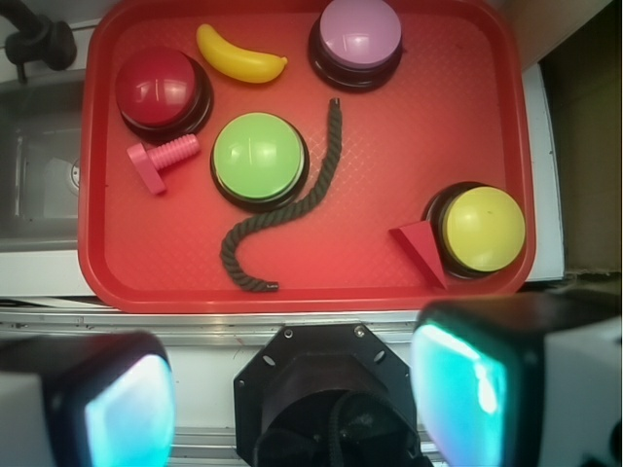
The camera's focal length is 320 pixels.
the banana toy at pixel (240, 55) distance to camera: 0.272 metres
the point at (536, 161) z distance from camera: 0.295 metres
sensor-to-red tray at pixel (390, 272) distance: 0.288 metres
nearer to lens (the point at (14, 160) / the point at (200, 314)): the point at (200, 314)
